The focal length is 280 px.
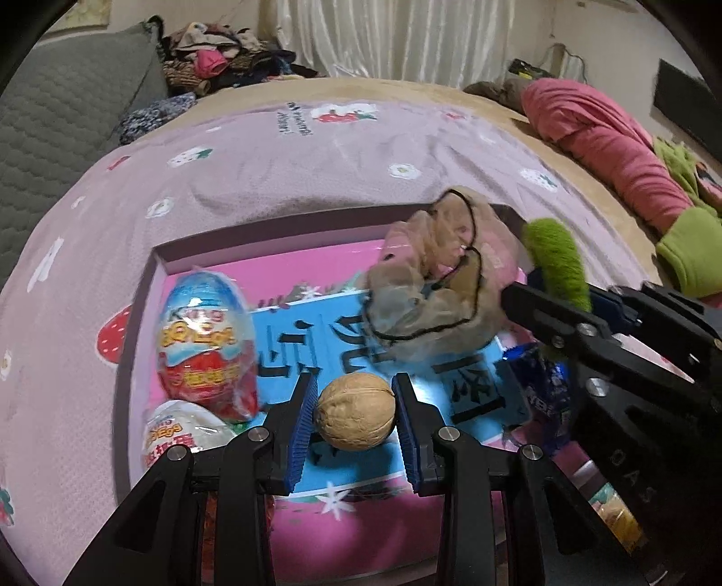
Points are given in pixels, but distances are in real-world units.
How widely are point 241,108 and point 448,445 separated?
808mm

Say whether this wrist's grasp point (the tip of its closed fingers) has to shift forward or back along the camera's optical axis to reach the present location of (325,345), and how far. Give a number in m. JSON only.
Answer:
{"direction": "forward", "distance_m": 0.031}

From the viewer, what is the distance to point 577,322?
3.18 inches

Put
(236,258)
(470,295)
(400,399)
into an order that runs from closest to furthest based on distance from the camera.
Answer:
1. (400,399)
2. (470,295)
3. (236,258)

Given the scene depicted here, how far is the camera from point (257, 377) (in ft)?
0.485

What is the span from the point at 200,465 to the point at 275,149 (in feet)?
1.183

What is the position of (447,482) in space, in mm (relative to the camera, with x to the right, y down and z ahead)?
(25, 47, 63)

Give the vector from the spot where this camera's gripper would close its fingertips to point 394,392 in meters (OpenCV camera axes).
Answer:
(0.015, -0.001, -0.022)

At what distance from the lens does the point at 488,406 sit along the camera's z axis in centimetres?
14.3

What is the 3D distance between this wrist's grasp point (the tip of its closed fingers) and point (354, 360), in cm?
2.7

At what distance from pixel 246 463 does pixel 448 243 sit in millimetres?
146

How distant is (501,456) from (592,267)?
0.906 feet

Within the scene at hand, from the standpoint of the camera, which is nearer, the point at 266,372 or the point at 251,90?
the point at 266,372

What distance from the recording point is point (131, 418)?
10.9 cm

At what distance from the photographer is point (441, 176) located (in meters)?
0.278

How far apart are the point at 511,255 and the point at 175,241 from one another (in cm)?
22.8

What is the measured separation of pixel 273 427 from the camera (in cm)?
8.3

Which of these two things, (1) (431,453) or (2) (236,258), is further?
(2) (236,258)

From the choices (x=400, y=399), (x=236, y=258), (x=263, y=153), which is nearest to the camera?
(x=400, y=399)

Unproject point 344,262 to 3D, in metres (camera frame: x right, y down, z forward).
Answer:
(-0.008, -0.034, 0.200)

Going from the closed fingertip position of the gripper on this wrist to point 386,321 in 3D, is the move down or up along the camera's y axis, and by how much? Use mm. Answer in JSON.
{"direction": "up", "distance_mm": 28}

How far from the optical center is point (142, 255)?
196 mm

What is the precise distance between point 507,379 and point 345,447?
11.1cm

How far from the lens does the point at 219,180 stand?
260mm

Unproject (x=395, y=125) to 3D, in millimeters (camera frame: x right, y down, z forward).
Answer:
(67, -313, 398)

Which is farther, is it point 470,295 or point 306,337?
point 306,337

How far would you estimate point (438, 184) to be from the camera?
10.45 inches
